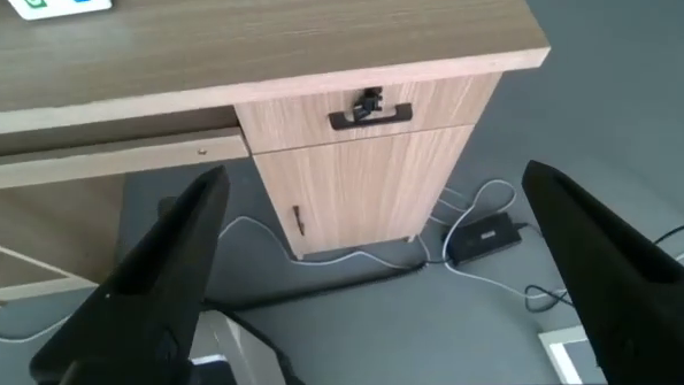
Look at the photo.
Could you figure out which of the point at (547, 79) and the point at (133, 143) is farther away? the point at (547, 79)
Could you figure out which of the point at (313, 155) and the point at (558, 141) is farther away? the point at (558, 141)
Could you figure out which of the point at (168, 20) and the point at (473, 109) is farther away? the point at (473, 109)
